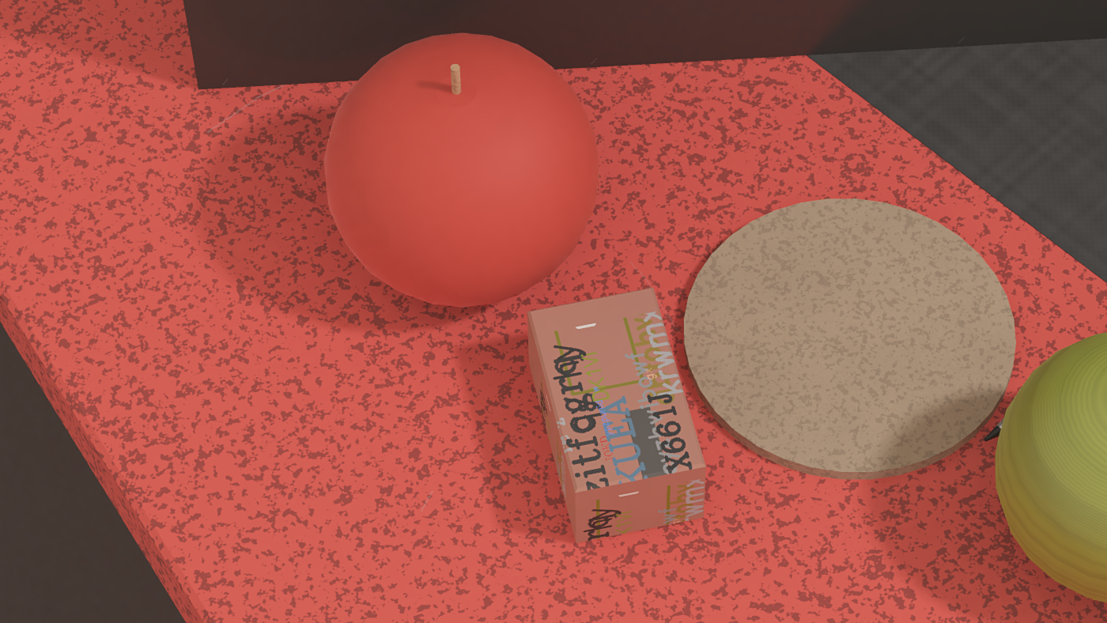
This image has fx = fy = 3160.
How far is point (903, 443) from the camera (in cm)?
87.5
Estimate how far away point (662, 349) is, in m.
0.865
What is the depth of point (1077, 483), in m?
0.805
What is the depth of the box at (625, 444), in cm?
88.0
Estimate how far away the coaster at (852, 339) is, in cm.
90.0
